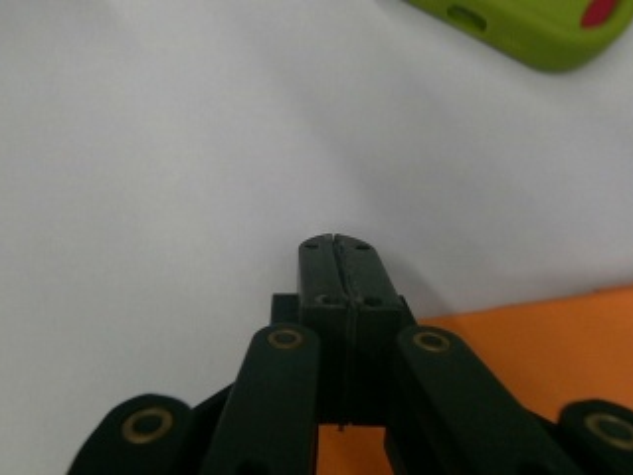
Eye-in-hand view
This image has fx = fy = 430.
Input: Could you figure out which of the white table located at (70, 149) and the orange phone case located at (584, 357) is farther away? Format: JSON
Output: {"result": "white table"}
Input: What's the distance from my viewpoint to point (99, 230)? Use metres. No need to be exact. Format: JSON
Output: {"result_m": 0.12}
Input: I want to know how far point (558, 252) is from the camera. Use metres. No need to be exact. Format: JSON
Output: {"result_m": 0.12}
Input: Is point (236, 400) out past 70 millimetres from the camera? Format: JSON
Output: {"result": false}
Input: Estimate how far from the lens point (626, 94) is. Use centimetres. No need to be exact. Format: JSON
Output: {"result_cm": 13}
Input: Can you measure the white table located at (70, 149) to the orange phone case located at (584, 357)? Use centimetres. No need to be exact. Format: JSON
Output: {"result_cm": 15}
